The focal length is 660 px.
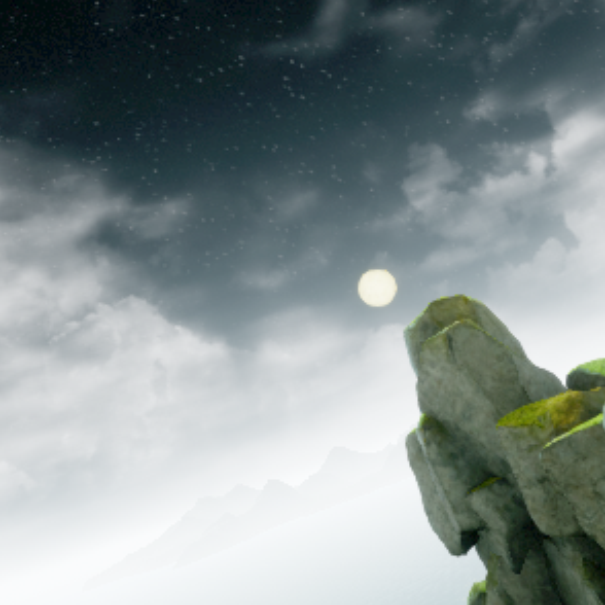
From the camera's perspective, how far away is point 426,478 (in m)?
16.7

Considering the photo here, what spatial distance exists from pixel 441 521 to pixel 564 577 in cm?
341

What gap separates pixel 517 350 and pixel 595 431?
626 centimetres

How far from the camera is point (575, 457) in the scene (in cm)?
1133

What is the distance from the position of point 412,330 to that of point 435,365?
1897 millimetres

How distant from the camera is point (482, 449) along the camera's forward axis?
50.4 ft

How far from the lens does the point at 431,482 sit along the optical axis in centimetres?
1655

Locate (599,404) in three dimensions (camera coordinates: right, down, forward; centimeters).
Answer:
(611, 215, 1299)

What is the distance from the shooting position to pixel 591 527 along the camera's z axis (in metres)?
11.5

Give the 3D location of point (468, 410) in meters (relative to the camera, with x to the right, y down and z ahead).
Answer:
(4.07, 2.70, 15.57)

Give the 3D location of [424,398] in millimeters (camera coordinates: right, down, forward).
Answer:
(3194, 2540, 16497)

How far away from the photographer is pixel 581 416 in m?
12.5

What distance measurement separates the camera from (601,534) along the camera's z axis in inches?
447

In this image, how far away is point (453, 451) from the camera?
15810mm

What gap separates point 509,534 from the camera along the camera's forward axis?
1473 cm

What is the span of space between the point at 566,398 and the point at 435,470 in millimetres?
4145
